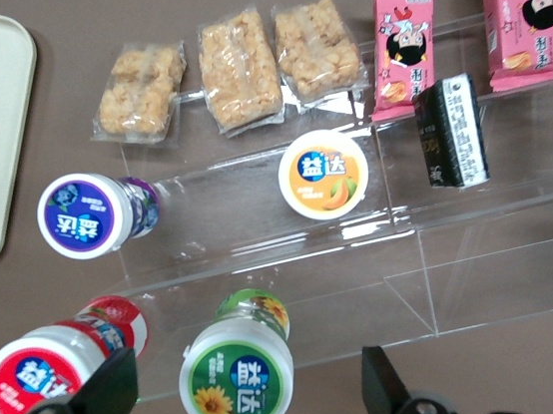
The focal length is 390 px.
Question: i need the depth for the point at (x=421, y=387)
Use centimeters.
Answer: The distance from the camera to the point at (x=421, y=387) is 41.0 centimeters.

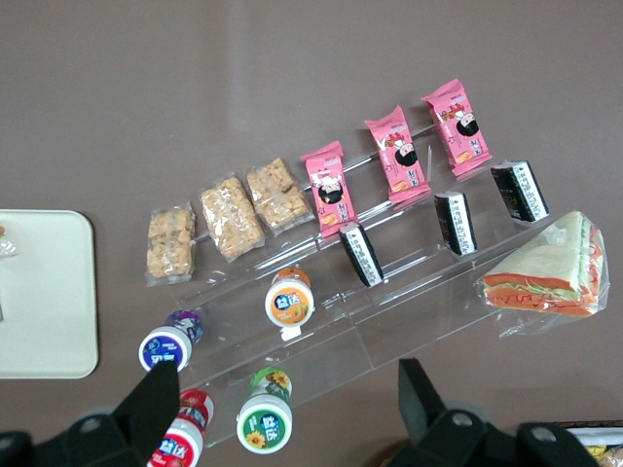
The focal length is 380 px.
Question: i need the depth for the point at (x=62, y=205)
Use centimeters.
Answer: The distance from the camera to the point at (x=62, y=205) is 56.9 centimeters.

